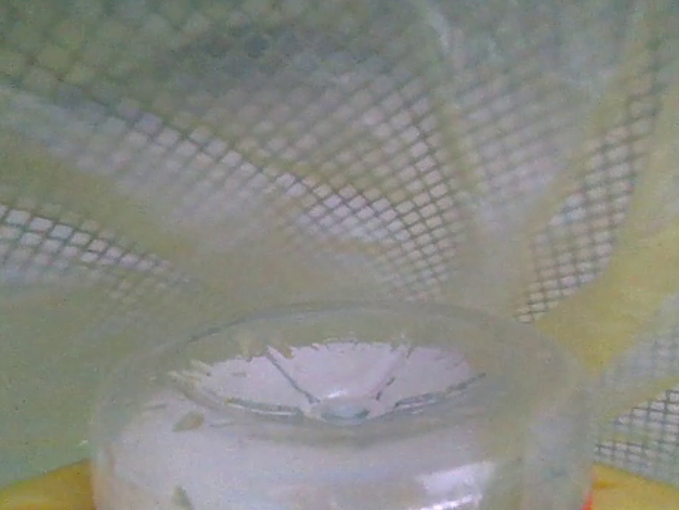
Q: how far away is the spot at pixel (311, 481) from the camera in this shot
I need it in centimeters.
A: 6.1 cm
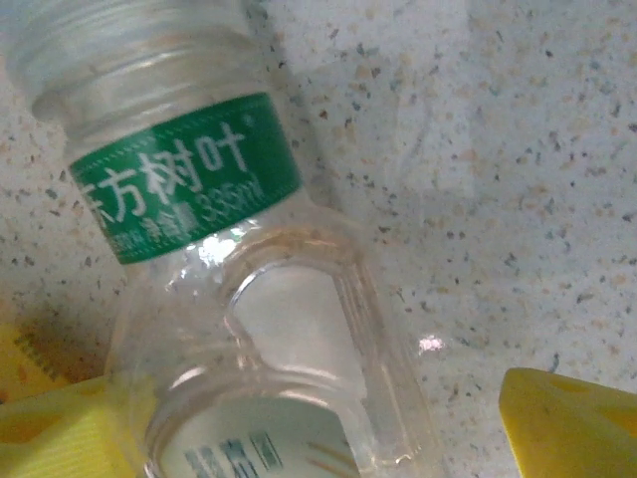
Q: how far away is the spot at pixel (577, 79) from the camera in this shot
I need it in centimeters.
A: 9.5 cm
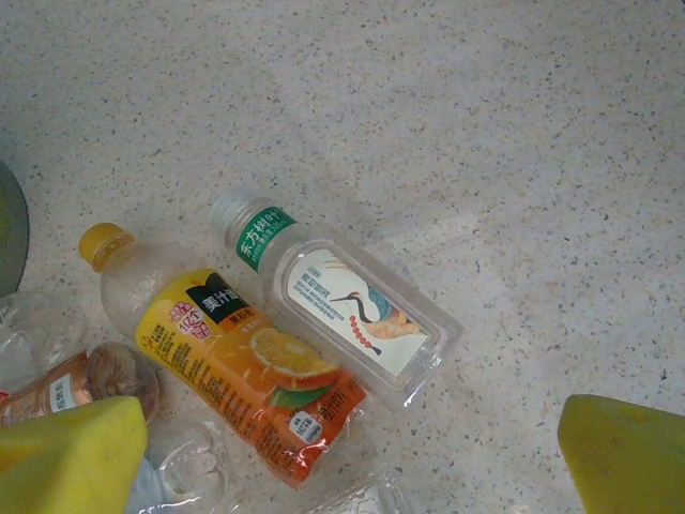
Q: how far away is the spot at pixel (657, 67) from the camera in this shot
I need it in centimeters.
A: 28.1 cm
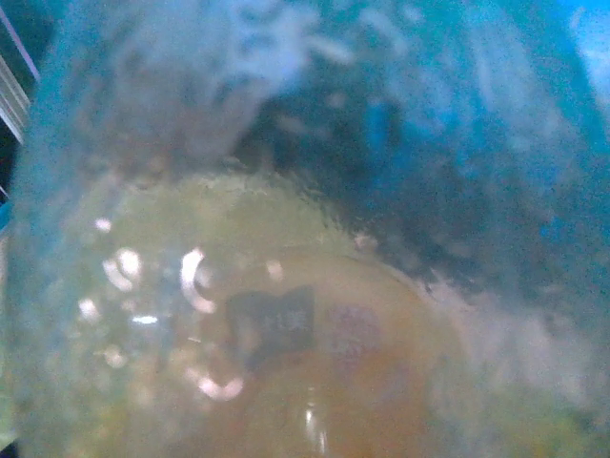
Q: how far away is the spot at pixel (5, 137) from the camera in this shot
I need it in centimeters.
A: 67.4 cm
